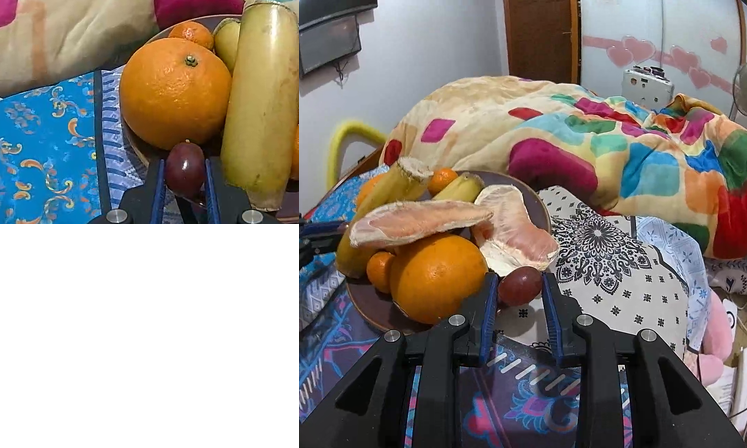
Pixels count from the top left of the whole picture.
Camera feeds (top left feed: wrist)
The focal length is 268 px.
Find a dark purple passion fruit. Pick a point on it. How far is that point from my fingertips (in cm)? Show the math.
Where the fingertips would meet: pixel (187, 166), depth ≈ 13.1 cm
Dark purple passion fruit: pixel (185, 169), depth ≈ 11.3 cm
Ahead = object depth − fingertip depth = 11.3 − 13.1 = -1.8 cm
Right of the fingertips ≈ -0.1 cm
Down from the fingertips ≈ -0.3 cm
Total distance = √(ahead² + right² + down²) = √((-1.8)² + (-0.1)² + (-0.3)²) = 1.8 cm
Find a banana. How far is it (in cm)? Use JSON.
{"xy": [263, 104], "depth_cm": 11.6}
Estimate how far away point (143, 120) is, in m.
0.133
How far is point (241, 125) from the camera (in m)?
0.117
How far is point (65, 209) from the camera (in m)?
0.135
